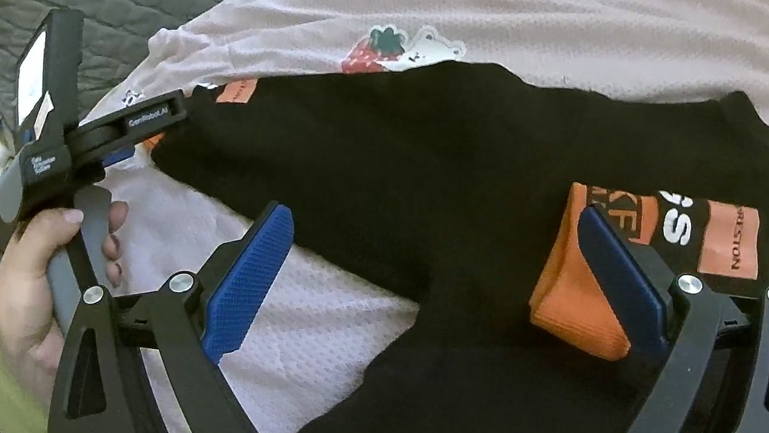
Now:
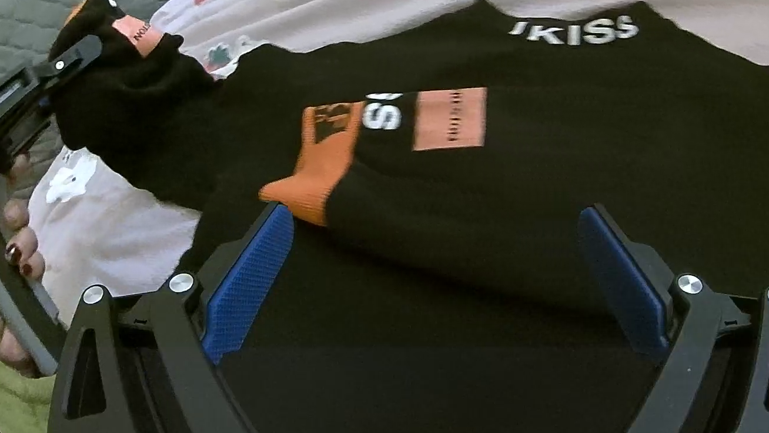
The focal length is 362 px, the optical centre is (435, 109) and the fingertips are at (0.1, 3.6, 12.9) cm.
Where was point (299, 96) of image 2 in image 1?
[544, 156]
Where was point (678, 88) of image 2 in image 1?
out of view
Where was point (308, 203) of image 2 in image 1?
[603, 337]
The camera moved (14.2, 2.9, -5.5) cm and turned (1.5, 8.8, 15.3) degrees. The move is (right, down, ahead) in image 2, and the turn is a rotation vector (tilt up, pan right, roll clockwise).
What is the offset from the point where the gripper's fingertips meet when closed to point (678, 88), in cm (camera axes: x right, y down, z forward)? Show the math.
In image 1: out of view, so can't triangulate
Depth ≈ 18.8 cm
Right of the camera ≈ 15.1 cm
Down from the camera ≈ -1.3 cm
From the fingertips = (right, down, depth) - fingertips = (15.1, -1.3, 18.8) - (0.1, 3.6, 12.9) = (15.0, -4.9, 5.9) cm
Would the fingertips close on that exact spot? no
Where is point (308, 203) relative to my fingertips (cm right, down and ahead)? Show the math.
In image 1: (603, 337)
Lens distortion: too large to triangulate
Depth ≈ 18.1 cm
Right of the camera ≈ -6.8 cm
Down from the camera ≈ 5.1 cm
From the fingertips = (right, down, depth) - fingertips = (-6.8, 5.1, 18.1) - (0.1, 3.6, 12.9) = (-6.9, 1.5, 5.2) cm
Would the fingertips close on that exact spot? no
